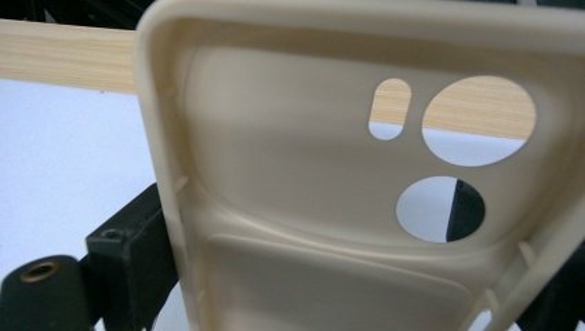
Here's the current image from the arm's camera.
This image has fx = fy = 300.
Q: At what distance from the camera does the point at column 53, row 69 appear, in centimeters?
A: 26.1
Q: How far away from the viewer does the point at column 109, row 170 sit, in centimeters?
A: 20.9
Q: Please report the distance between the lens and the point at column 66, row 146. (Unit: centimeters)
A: 22.1
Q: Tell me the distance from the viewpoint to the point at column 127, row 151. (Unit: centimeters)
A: 21.5
